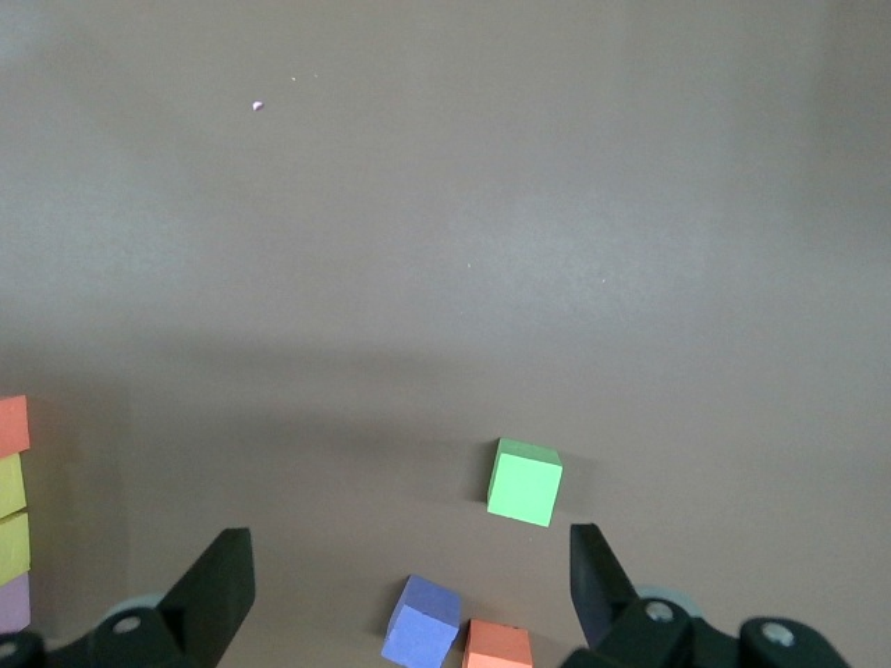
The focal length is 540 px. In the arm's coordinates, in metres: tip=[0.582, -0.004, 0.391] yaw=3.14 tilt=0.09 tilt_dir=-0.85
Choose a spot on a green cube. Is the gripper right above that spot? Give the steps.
Green cube: pixel (525, 483)
Spot straight below the gripper: (456, 374)
Offset right in the image ≈ 0.066 m
Offset up in the image ≈ -0.097 m
Image right, in the arm's axes = (cos(yaw), sin(yaw)) = (cos(3.14), sin(3.14)) = (-1.000, 0.002)
Image up, in the arm's axes = (-sin(yaw), cos(yaw)) = (-0.002, -1.000)
Move = offset right × image right + offset up × image up = 0.066 × (-1.000, 0.002) + (-0.097) × (-0.002, -1.000) = (-0.066, 0.097) m
Target = tip + move = (0.582, -0.004) + (-0.066, 0.097) = (0.516, 0.093) m
Length of the move = √((-0.066)² + 0.097²) = 0.117 m
Lined up (within 0.02 m)? 0.117 ≥ 0.02, so no
